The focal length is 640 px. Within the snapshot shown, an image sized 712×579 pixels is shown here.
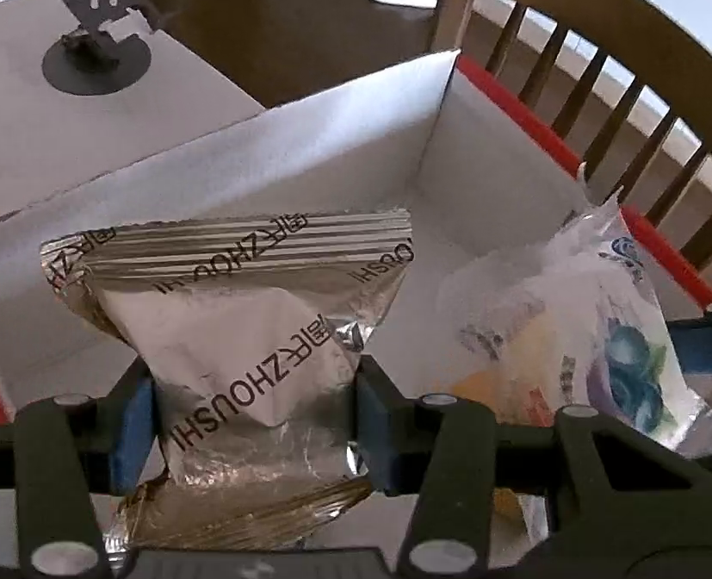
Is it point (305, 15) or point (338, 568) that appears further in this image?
point (305, 15)

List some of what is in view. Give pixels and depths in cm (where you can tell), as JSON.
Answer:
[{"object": "silver foil snack packet", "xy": [253, 322], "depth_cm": 12.6}, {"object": "dark phone stand", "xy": [98, 29]}, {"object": "pastry packet", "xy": [589, 331]}]

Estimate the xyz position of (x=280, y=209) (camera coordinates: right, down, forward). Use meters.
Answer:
(-0.039, -0.041, 0.331)

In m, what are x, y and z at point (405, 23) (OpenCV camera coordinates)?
(0.158, -0.763, 1.772)

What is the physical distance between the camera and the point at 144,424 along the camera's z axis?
0.116 metres

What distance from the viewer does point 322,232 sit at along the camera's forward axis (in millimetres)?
134

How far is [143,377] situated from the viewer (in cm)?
12.0

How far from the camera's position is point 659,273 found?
0.303m

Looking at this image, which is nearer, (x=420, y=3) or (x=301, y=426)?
(x=301, y=426)

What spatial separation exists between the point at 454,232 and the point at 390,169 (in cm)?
5.9

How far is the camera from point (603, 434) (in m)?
0.092

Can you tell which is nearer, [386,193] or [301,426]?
[301,426]

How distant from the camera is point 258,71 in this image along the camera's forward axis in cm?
156.5

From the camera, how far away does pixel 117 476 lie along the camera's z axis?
9.8 centimetres

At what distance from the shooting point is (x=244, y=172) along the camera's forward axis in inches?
11.50

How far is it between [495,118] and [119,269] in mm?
261

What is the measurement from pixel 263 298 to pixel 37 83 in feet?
1.274

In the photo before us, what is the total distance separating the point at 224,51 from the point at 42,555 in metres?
1.694
